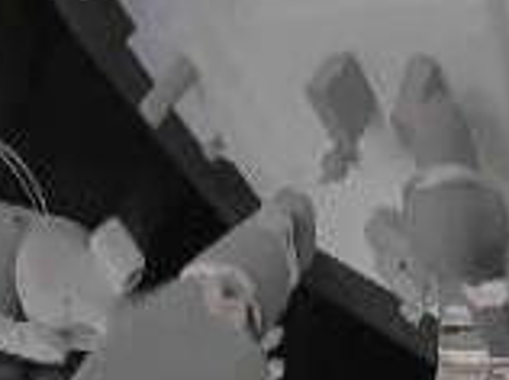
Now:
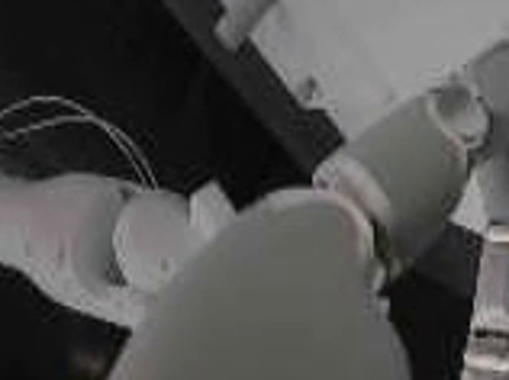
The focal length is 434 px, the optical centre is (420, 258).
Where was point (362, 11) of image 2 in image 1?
[282, 114]
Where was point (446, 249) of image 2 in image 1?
[336, 280]
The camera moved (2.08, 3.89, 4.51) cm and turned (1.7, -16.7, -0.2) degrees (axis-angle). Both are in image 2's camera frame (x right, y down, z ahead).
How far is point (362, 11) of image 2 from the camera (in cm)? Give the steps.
In image 1: (282, 114)
Lens distortion: too large to triangulate
Depth ≈ 19.6 cm
